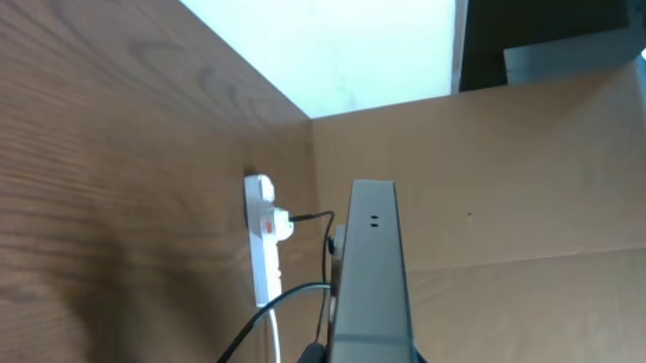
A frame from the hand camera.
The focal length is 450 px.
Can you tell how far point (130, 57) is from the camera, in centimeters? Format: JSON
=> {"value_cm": 49.2}
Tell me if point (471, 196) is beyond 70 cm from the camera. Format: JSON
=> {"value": true}
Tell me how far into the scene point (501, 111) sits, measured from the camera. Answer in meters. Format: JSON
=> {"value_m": 1.026}
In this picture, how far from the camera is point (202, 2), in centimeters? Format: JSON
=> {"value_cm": 61.8}
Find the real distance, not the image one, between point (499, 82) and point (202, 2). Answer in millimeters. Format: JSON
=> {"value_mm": 705}
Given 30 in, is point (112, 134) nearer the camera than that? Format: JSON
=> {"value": true}
